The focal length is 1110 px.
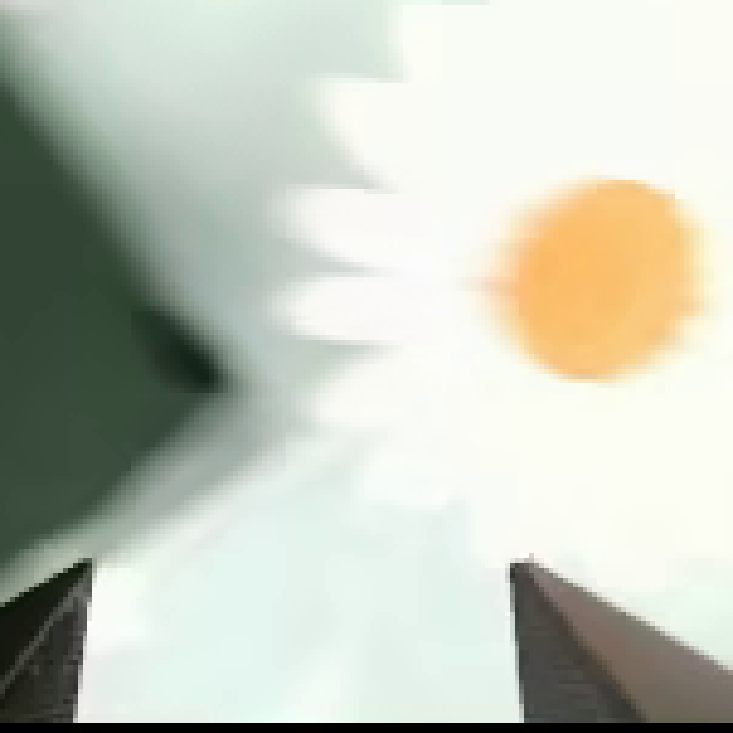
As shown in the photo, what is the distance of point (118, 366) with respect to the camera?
26.1cm

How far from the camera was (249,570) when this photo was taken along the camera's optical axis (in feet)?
0.879

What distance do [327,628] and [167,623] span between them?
43 millimetres

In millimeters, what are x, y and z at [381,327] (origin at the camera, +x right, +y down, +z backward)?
(3, -8, -240)

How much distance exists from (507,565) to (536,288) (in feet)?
0.210

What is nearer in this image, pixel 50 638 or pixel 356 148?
pixel 50 638

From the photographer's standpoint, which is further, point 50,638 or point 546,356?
point 546,356

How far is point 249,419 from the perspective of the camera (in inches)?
10.09

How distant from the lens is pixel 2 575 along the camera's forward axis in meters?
0.291

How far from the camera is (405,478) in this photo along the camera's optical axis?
0.819 ft

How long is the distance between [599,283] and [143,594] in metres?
0.138

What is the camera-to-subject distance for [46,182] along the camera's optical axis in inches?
9.91

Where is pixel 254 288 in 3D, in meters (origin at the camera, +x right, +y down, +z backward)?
(-0.025, -0.017, -0.245)

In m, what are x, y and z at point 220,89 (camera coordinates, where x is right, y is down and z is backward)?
(-0.031, -0.058, -0.233)

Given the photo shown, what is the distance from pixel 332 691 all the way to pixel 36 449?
95 mm

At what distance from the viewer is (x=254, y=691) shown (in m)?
0.279

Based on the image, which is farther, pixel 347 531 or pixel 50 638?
pixel 347 531

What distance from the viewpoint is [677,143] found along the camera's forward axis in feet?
0.696

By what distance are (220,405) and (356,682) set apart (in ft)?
0.248

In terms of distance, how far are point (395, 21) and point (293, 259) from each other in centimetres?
5.4

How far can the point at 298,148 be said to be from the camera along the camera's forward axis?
23.3cm
